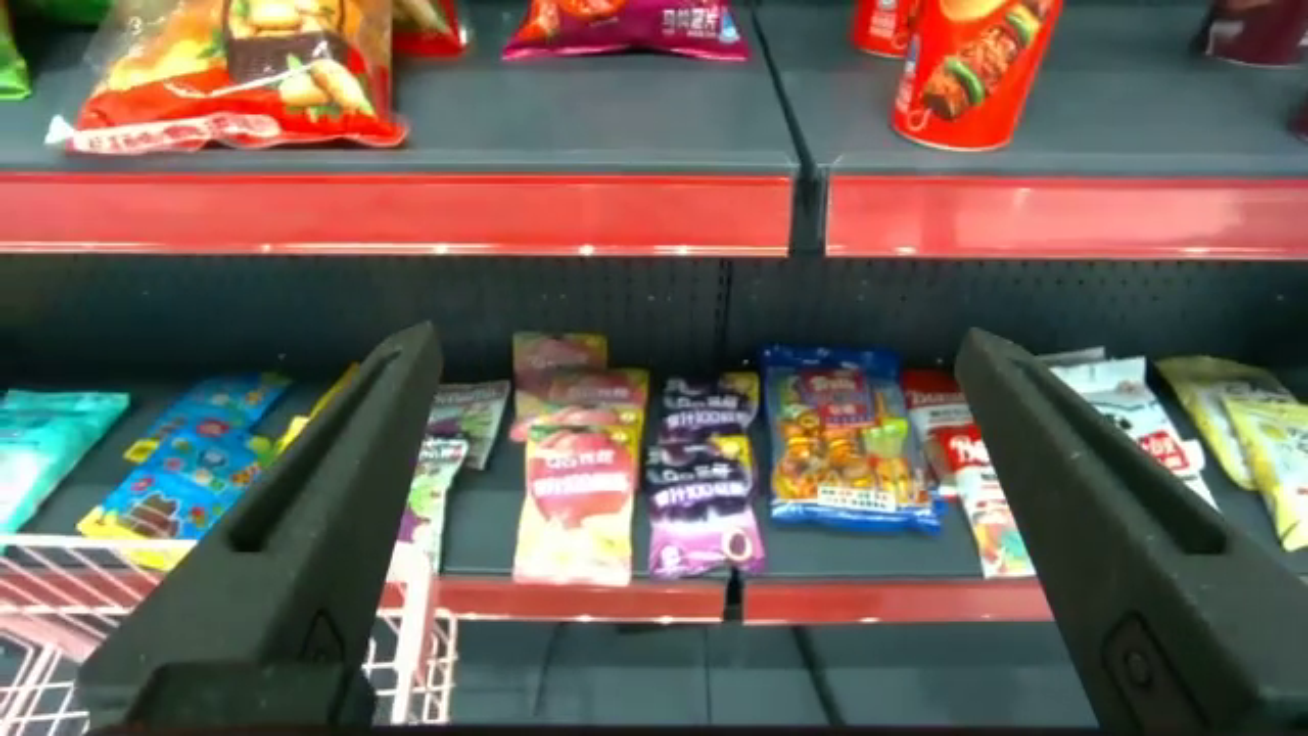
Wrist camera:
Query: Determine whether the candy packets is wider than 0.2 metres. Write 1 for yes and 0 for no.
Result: 0
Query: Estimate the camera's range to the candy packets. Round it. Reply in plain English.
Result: Measured from the camera, the candy packets are 0.68 metres away.
